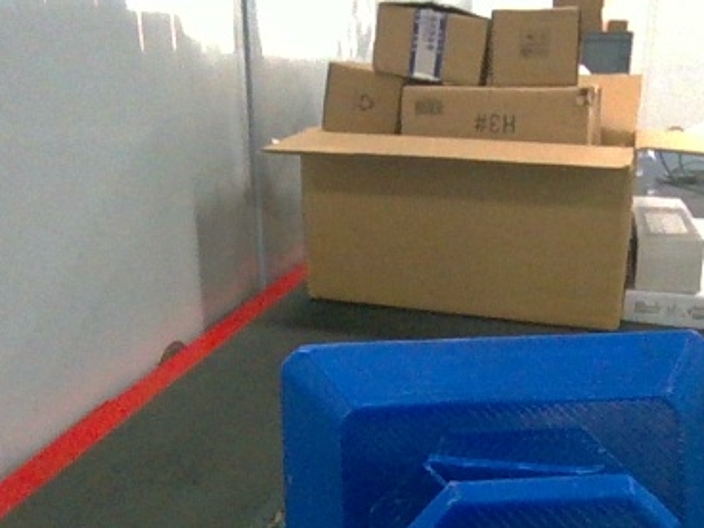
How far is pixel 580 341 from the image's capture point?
0.08m

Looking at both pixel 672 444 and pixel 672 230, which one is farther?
pixel 672 230

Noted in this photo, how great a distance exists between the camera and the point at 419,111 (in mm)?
1106

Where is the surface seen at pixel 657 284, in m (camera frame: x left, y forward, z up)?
(-0.435, 1.072, -0.027)

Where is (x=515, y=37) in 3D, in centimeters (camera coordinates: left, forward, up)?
(-22.6, 108.0, 31.0)

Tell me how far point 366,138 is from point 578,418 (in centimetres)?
103.8

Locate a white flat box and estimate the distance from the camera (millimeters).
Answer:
[678,264], 1056 millimeters

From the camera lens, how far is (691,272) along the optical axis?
41.46 inches

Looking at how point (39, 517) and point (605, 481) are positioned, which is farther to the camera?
point (39, 517)

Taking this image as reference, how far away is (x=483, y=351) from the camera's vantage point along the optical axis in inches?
3.26

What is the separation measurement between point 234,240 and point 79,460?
1.616 ft

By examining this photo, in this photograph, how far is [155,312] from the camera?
38.95 inches

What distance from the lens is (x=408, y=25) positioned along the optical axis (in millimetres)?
1114

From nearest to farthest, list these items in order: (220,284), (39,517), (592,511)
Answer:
(592,511), (39,517), (220,284)

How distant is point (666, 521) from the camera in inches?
2.63

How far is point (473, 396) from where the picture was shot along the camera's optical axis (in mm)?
73

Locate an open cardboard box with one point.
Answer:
(465,230)

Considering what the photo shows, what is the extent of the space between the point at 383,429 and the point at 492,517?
0.043ft

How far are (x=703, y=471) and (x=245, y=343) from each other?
991mm
